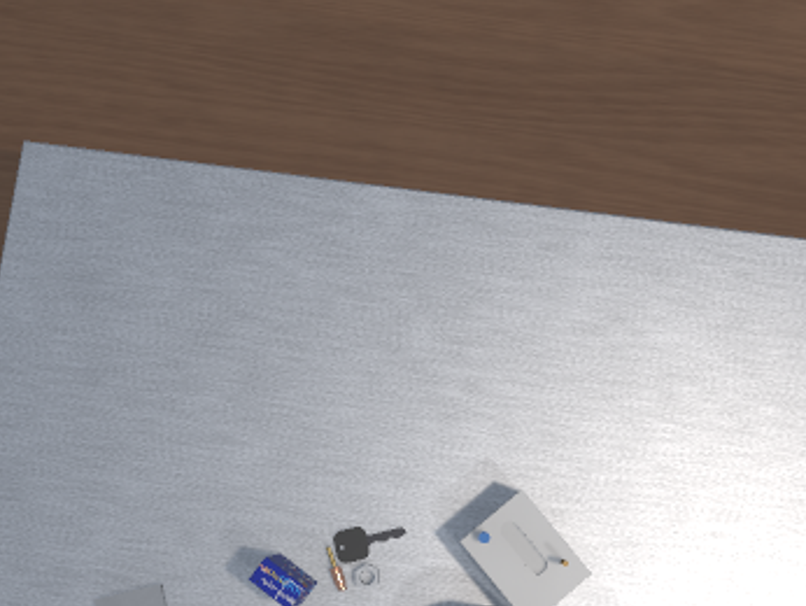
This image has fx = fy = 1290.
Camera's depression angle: 80°
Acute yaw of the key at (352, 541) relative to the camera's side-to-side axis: 13°
